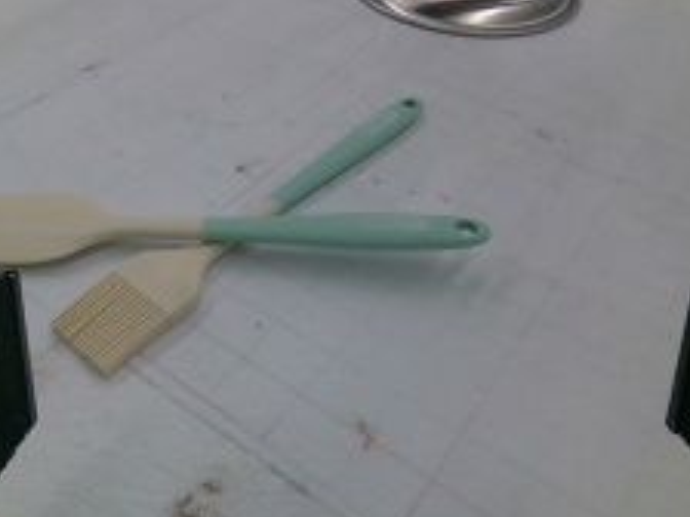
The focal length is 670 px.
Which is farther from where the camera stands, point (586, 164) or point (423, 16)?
point (423, 16)

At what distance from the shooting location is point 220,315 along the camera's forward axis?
236 millimetres

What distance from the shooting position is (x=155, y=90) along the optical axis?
13.10 inches

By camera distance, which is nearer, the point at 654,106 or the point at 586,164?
the point at 586,164

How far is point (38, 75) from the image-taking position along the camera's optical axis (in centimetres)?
33.5

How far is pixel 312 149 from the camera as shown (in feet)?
1.01

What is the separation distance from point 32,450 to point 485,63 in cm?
30.0

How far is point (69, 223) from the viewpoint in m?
0.26

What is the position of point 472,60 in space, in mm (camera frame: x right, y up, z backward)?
(70, 110, -379)

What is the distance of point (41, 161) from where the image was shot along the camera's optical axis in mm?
287

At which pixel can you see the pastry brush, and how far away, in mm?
[226,232], 251 mm

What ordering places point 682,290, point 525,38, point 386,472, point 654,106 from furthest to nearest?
point 525,38
point 654,106
point 682,290
point 386,472

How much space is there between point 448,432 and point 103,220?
15.5cm

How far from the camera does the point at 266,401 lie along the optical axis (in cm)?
21.3

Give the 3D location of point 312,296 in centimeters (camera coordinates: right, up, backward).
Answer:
(-1.2, -1.4, -24.5)

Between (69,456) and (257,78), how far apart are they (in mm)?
223

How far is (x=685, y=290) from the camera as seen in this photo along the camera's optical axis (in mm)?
265

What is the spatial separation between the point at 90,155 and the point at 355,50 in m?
0.16
